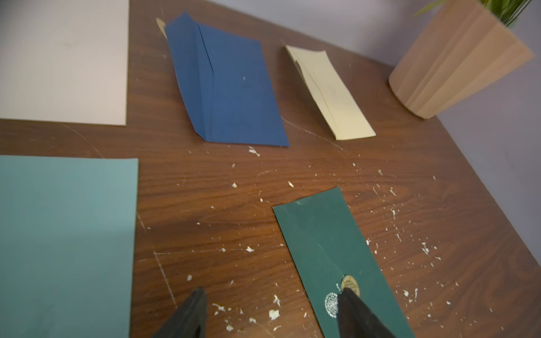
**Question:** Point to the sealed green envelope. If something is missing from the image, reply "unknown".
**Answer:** (322, 233)

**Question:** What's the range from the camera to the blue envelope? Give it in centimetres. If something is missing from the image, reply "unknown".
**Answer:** 26 cm.

